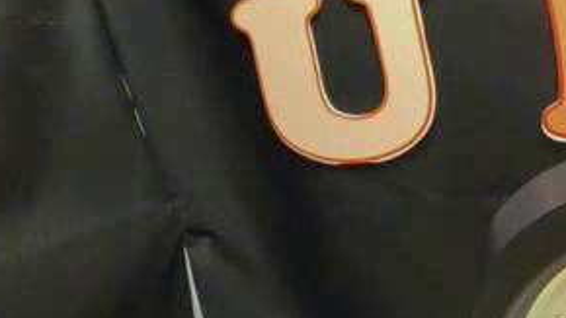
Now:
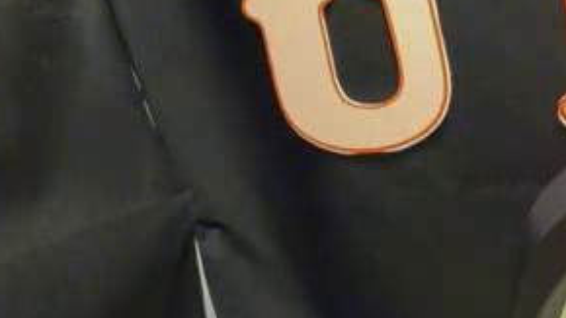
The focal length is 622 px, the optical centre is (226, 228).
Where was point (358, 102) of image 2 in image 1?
[344, 112]
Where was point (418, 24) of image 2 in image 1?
[404, 35]
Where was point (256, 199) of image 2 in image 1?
[244, 208]
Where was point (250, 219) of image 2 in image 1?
[239, 227]
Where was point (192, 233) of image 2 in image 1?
[181, 240]
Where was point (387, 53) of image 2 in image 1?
[373, 64]
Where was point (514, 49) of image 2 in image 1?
[498, 60]
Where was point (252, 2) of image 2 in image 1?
[241, 13]
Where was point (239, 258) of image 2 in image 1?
[227, 265]
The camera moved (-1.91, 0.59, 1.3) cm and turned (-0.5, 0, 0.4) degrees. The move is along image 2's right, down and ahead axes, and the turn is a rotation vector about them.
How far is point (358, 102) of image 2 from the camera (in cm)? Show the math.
In image 1: (344, 112)
Lens distortion: too large to triangulate
Depth by eye ≈ 86.8 cm
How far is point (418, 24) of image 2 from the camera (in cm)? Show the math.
In image 1: (404, 35)
Lens distortion: too large to triangulate
Depth by eye ≈ 77.3 cm
